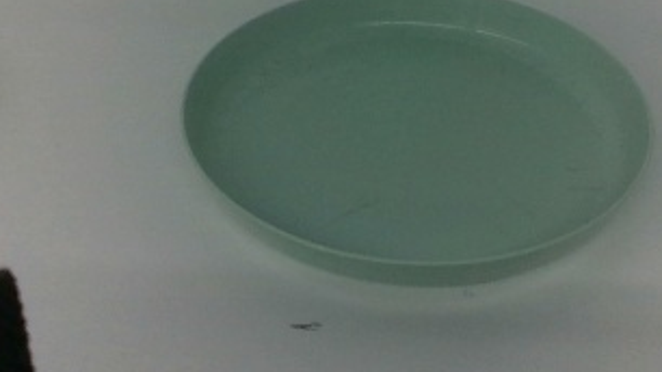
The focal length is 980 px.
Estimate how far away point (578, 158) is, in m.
0.40
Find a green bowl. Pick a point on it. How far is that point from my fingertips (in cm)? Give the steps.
Where the fingertips would meet: at (426, 355), depth ≈ 11.9 cm
Green bowl: at (416, 126), depth ≈ 41.5 cm
Forward = object depth - fingertip depth = 41.5 - 11.9 = 29.6 cm
Right of the fingertips ≈ 1.4 cm
Down from the fingertips ≈ -1.7 cm
Straight-line distance = √(forward² + right² + down²) = √(29.6² + 1.4² + (-1.7)²) = 29.7 cm
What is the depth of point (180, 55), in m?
0.45
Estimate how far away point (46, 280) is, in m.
0.34
